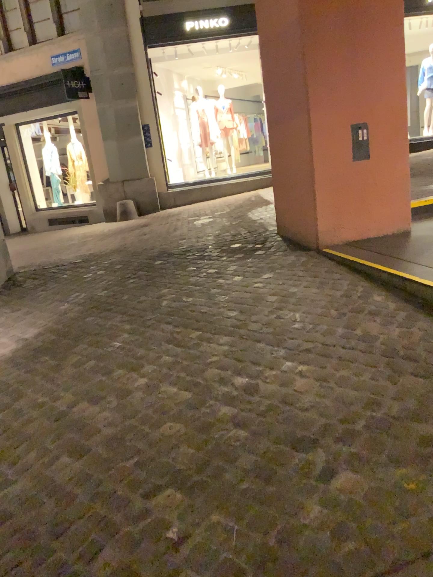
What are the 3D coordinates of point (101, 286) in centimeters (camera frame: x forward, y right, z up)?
(448, -106, -4)

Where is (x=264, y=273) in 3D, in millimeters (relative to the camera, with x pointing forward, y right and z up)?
(3965, 400, 78)

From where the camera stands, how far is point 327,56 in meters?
3.92

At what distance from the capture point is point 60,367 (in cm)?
306

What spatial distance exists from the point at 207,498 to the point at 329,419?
24.3 inches

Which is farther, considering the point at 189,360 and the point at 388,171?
the point at 388,171

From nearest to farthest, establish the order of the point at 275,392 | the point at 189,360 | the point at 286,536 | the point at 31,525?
the point at 286,536 → the point at 31,525 → the point at 275,392 → the point at 189,360

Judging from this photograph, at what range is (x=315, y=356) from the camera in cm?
253

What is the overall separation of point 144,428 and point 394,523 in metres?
1.17

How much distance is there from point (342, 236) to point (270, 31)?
1.82 meters

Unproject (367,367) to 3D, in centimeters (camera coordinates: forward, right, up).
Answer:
(232, 74, -41)

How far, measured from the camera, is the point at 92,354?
3.15 m

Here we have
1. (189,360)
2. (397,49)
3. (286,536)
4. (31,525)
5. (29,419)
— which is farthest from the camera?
(397,49)

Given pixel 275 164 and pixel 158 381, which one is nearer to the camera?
pixel 158 381

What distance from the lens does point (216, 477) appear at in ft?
6.05

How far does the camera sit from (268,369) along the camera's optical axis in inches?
98.7

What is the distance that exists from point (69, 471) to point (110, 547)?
0.52m

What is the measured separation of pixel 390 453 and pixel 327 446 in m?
0.23

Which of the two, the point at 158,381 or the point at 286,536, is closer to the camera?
the point at 286,536

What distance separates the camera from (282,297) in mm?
3371

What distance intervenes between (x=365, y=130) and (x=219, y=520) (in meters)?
3.49

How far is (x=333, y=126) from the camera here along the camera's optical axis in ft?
13.3

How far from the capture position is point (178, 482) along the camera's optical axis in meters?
1.86
